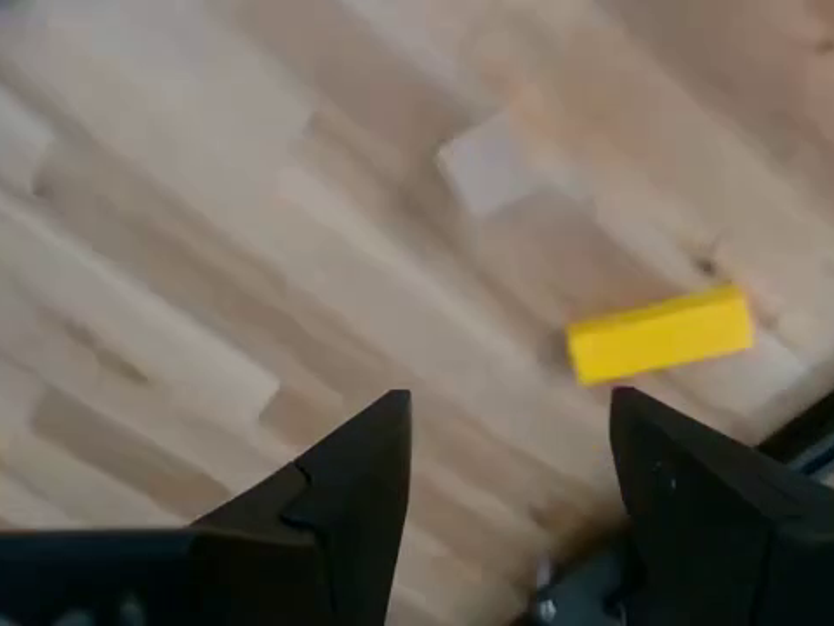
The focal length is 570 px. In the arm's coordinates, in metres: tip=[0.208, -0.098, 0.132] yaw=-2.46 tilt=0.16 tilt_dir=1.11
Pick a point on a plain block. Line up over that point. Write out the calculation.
Plain block: pixel (494, 169)
Where the gripper would land: (540, 218)
Gap right in the image ~ -0.020 m
Gap up in the image ~ 0.020 m
Image right, in the arm's axes = (cos(yaw), sin(yaw)) = (cos(-2.46), sin(-2.46)) = (-0.777, -0.630)
Image up, in the arm's axes = (-sin(yaw), cos(yaw)) = (0.630, -0.777)
Move = gap right * image right + gap up * image up = -0.020 * (-0.777, -0.630) + 0.020 * (0.630, -0.777) = (0.028, -0.003) m
New position = tip + move = (0.208, -0.098) + (0.028, -0.003) = (0.236, -0.101) m
Distance to move = sqrt(0.028**2 + (-0.003)**2) = 0.028 m
Lined up before the move (within 0.02 m)? 0.028 >= 0.02, so no
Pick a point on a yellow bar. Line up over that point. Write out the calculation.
Yellow bar: pixel (661, 334)
Where the gripper would land: (540, 218)
Gap right in the image ~ 0.055 m
Gap up in the image ~ -0.046 m
Image right, in the arm's axes = (cos(yaw), sin(yaw)) = (cos(-2.46), sin(-2.46)) = (-0.777, -0.630)
Image up, in the arm's axes = (-sin(yaw), cos(yaw)) = (0.630, -0.777)
Move = gap right * image right + gap up * image up = 0.055 * (-0.777, -0.630) + (-0.046) * (0.630, -0.777) = (-0.072, 0.001) m
New position = tip + move = (0.208, -0.098) + (-0.072, 0.001) = (0.136, -0.097) m
Distance to move = sqrt((-0.072)**2 + 0.001**2) = 0.072 m
Lined up before the move (within 0.02 m)? 0.072 >= 0.02, so no
